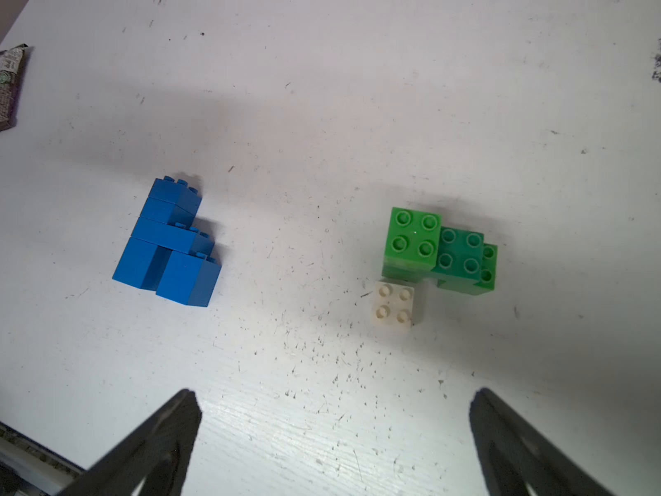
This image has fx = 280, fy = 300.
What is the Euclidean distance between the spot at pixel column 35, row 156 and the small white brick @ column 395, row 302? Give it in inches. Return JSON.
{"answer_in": 18.1}
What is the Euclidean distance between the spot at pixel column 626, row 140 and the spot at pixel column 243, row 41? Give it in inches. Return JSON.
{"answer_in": 16.2}
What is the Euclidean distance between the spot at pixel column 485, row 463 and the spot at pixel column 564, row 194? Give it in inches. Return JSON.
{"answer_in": 9.6}
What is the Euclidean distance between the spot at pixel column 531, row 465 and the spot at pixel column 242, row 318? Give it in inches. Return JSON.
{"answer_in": 9.1}
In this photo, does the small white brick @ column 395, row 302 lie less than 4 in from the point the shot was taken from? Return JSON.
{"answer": false}
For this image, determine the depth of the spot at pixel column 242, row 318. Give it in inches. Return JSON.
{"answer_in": 10.2}
